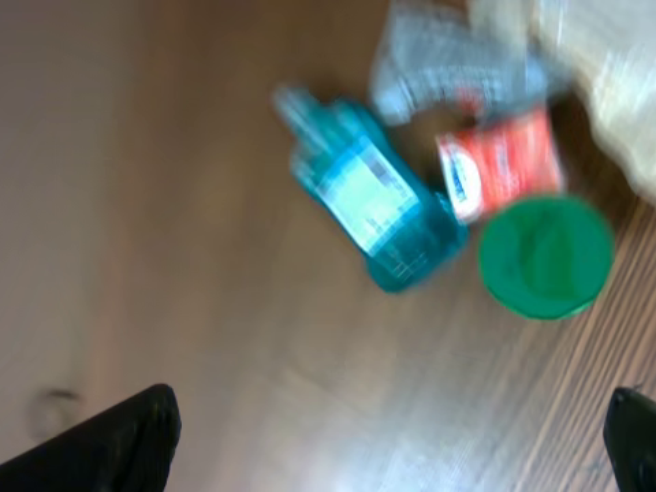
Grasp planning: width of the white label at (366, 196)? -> 0.057 m
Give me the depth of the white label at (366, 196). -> 0.299 m
